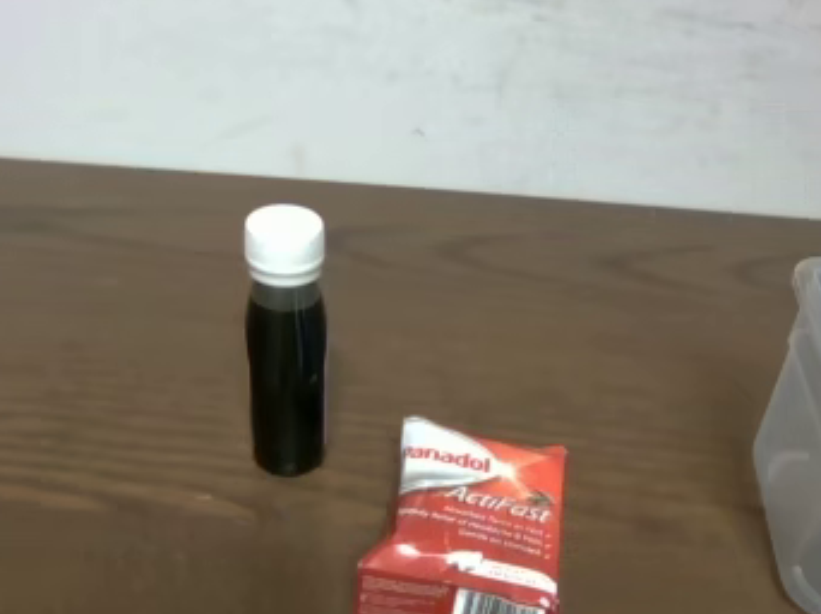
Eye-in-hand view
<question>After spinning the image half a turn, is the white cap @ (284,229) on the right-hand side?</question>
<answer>yes</answer>
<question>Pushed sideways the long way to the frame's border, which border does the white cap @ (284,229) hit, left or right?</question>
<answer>right</answer>
